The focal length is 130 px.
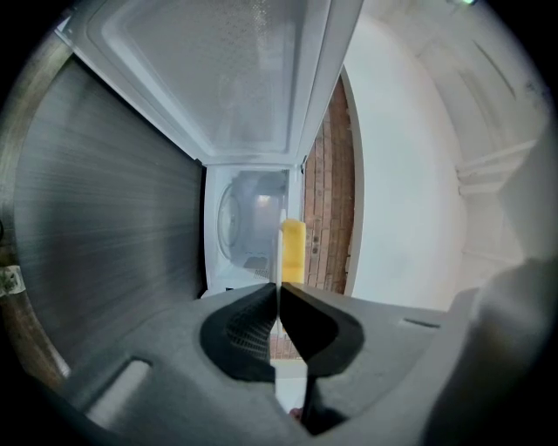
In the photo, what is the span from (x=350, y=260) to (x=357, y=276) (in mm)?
109

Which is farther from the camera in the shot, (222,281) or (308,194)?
(308,194)

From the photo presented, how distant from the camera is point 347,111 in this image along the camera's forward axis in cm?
75.8

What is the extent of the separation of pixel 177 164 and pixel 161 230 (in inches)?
5.28

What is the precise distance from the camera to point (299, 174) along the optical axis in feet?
0.96

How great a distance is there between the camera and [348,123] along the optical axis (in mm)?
764

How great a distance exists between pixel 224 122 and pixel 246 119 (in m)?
0.04

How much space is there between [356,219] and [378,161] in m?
0.39

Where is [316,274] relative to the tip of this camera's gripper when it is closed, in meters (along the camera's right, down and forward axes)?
(0.234, 0.304, 0.706)

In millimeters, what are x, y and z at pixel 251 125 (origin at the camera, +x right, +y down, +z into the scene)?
(-43, -148, 174)

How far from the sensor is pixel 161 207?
0.625 feet

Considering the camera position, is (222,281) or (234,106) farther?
(222,281)

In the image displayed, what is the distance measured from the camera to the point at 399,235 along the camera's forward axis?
2.206ft

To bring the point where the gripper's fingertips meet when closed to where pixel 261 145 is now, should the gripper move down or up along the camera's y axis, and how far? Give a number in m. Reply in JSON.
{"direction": "up", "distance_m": 0.196}

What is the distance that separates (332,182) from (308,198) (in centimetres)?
19.3

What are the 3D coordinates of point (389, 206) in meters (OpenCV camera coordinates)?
(0.667, -0.085, 0.661)

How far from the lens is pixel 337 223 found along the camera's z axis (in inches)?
31.43

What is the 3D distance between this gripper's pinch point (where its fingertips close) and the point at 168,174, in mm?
272

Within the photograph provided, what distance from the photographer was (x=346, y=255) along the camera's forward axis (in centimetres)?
80.2

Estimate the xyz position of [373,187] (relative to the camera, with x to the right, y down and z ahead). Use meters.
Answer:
(0.544, -0.192, 0.655)

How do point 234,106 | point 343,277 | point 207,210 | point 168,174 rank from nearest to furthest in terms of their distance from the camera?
1. point 234,106
2. point 168,174
3. point 207,210
4. point 343,277

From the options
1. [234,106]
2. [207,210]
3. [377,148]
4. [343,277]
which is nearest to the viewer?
[234,106]

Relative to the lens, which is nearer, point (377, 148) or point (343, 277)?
point (377, 148)

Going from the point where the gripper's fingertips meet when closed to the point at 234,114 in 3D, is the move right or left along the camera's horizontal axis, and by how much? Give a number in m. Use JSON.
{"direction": "left", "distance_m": 0.072}

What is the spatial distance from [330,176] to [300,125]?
703mm

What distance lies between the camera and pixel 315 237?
80.2 cm

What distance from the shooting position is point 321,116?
137 mm
